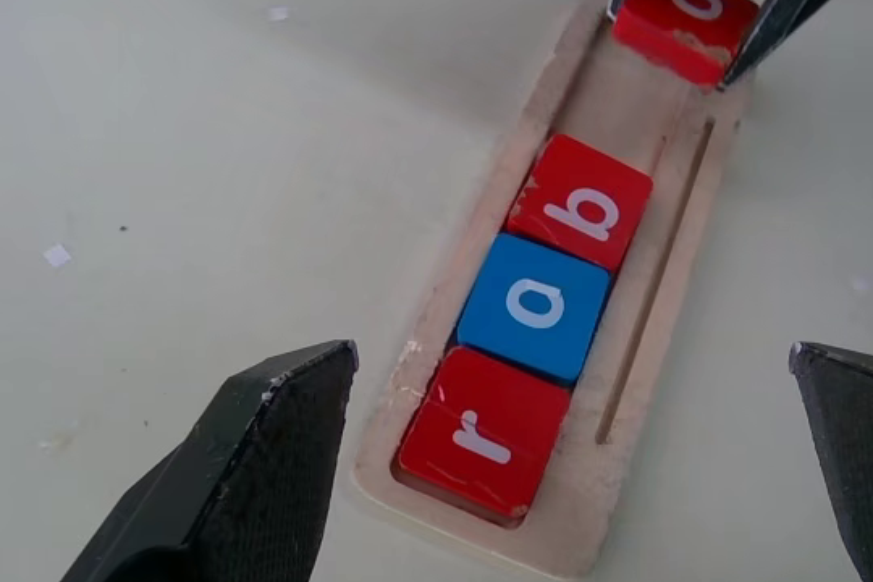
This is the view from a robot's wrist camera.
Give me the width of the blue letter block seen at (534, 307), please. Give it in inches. Roughly 1.2 in.
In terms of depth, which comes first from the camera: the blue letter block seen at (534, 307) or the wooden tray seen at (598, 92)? The blue letter block.
